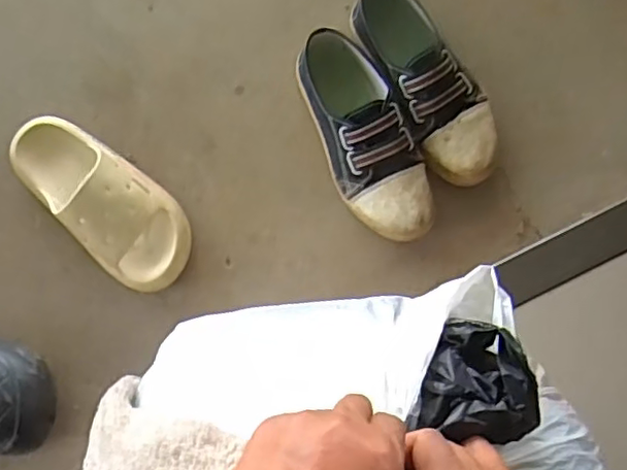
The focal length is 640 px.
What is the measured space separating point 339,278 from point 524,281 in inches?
7.60

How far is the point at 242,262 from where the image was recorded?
0.708 meters

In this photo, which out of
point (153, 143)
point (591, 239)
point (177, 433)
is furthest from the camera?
point (153, 143)

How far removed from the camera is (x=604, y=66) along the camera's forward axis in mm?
710

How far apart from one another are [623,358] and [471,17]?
16.09 inches

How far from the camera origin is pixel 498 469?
0.362 m

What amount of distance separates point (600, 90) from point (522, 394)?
0.448 meters

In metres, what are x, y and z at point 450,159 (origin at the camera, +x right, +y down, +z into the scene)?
(0.146, -0.081, 0.681)

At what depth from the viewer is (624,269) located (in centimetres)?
65.8

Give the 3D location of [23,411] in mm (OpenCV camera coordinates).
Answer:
(-293, 179, 643)

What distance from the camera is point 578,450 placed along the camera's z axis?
16.58 inches

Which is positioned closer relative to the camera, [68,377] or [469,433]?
[469,433]

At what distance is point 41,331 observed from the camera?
0.702m

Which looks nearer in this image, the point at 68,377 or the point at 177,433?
the point at 177,433

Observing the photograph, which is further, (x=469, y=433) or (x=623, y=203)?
(x=623, y=203)

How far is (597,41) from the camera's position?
71.3 cm

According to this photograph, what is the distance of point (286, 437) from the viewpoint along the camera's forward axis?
0.999 ft

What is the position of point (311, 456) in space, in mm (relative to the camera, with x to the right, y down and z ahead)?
(-1, 102, 293)

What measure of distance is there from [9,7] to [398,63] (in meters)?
0.455

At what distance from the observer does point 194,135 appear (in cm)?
73.2

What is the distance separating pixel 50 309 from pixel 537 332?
52.9 cm

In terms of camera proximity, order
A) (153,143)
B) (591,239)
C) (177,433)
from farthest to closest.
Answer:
(153,143) > (591,239) > (177,433)

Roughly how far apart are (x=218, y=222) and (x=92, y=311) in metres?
0.170
